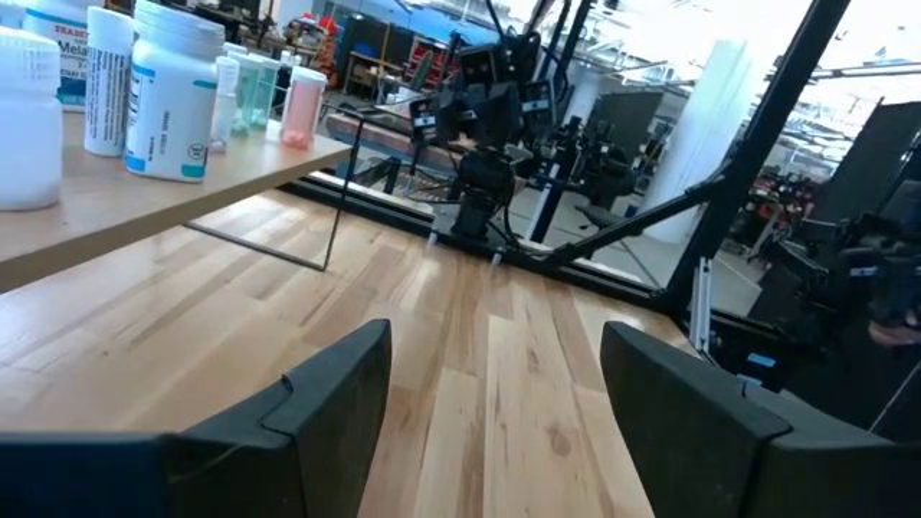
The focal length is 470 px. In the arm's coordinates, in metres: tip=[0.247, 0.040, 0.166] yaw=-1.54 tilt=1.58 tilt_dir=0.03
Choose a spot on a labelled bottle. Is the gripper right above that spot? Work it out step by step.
Labelled bottle: pixel (110, 41)
Going straight down, the gripper lands: below the image
Gap right in the image ≈ -0.202 m
Gap up in the image ≈ 0.156 m
Image right, in the arm's axes = (cos(yaw), sin(yaw)) = (cos(-1.54), sin(-1.54)) = (0.031, -1.000)
Image up, in the arm's axes = (-sin(yaw), cos(yaw)) = (1.000, 0.031)
Move = gap right × image right + gap up × image up = -0.202 × (0.031, -1.000) + 0.156 × (1.000, 0.031) = (0.150, 0.207) m
Goal = tip + move = (0.247, 0.040) + (0.150, 0.207) = (0.397, 0.247) m
Distance to move = √(0.150² + 0.207²) = 0.256 m
Lined up (within 0.02 m)? 0.256 ≥ 0.02, so no
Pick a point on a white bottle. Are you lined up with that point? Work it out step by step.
White bottle: pixel (177, 45)
Going straight down, the gripper lands: below the image
Gap right in the image ≈ -0.167 m
Gap up in the image ≈ 0.151 m
Image right, in the arm's axes = (cos(yaw), sin(yaw)) = (cos(-1.54), sin(-1.54)) = (0.031, -1.000)
Image up, in the arm's axes = (-sin(yaw), cos(yaw)) = (1.000, 0.031)
Move = gap right × image right + gap up × image up = -0.167 × (0.031, -1.000) + 0.151 × (1.000, 0.031) = (0.146, 0.172) m
Goal = tip + move = (0.247, 0.040) + (0.146, 0.172) = (0.393, 0.212) m
Distance to move = √(0.146² + 0.172²) = 0.226 m
Lined up (within 0.02 m)? 0.226 ≥ 0.02, so no
